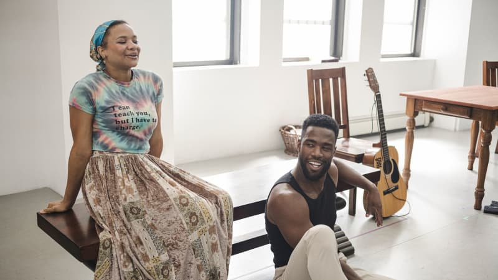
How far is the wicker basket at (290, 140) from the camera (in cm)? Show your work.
Edges: (290, 124), (290, 155)
Actual size ≈ 29.9 cm
Size in pixels = 155 - 124 = 31 px
Focal length ≈ 530 px
Distance from the camera = focal length * actual size / size in pixels = 530 * 29.9 / 31 = 511.2 cm
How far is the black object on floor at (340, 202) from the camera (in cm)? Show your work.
Edges: (337, 195), (337, 210)
Actual size ≈ 8.7 cm
Size in pixels = 210 - 195 = 15 px
Distance from the camera = focal length * actual size / size in pixels = 530 * 8.7 / 15 = 307.4 cm
